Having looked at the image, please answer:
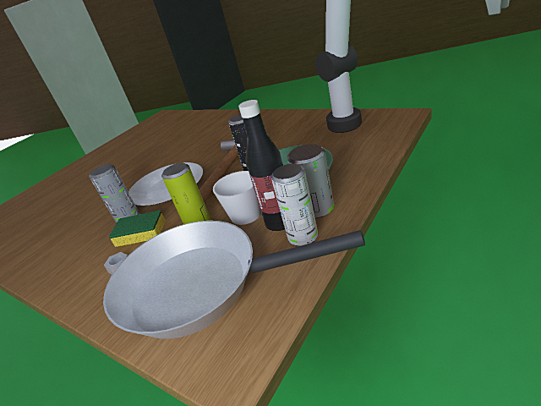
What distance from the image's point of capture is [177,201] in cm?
68.5

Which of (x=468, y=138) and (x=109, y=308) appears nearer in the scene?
(x=109, y=308)

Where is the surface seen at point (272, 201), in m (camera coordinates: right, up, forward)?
(0.004, 0.002, 0.639)

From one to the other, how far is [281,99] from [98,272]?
116.70 inches

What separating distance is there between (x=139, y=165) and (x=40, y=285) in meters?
0.466

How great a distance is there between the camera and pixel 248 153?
607 millimetres

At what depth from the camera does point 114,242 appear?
749 mm

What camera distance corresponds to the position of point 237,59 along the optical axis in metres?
3.772

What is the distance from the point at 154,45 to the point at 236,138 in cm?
347.3

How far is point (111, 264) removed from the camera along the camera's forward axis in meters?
0.689

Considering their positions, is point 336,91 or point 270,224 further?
point 336,91

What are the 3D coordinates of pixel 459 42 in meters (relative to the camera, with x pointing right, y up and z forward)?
(1.763, 1.495, 3.467)

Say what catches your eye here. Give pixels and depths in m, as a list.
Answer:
- pan (195, 277): 0.619 m

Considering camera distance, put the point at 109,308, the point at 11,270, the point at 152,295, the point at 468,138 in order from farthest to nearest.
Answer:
the point at 468,138 → the point at 11,270 → the point at 152,295 → the point at 109,308

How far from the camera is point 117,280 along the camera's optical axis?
23.94 inches

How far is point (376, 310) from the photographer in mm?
1310

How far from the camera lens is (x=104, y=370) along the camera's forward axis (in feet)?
4.507

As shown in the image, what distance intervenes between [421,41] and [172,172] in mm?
3565
